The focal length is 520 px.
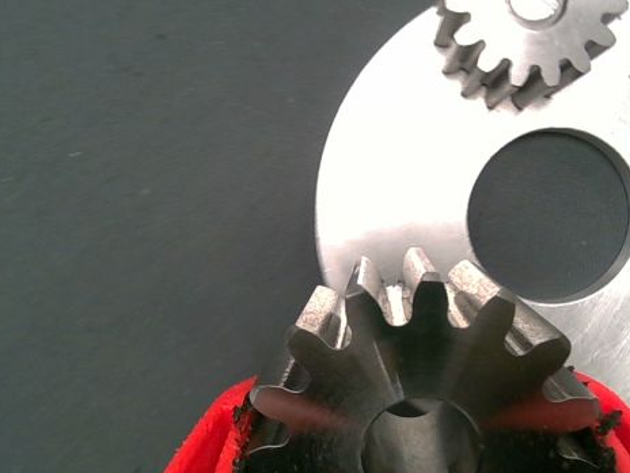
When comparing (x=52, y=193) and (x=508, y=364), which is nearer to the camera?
(x=508, y=364)

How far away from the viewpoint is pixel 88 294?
0.552 ft

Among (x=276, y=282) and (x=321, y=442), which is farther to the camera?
(x=276, y=282)

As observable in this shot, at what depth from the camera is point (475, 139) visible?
14.8 cm

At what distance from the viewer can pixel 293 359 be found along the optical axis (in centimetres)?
7.5

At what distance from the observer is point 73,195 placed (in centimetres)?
16.7

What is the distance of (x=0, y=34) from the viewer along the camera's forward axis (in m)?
0.168

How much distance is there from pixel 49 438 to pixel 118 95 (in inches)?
4.33

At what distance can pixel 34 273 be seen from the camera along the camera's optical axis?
0.170 metres

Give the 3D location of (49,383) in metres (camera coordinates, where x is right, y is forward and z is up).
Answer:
(-0.083, 0.171, -0.047)

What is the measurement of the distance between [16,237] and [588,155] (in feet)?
0.580

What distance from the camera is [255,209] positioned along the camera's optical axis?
0.162 meters

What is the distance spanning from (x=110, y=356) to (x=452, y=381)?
131mm

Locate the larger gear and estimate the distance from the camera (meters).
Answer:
(421, 431), 0.087 meters

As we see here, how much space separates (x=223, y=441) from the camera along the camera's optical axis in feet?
0.250

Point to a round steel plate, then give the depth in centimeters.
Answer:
(386,207), 15.1 centimeters

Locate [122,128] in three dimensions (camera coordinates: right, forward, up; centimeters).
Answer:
(-5.8, 16.5, 3.2)
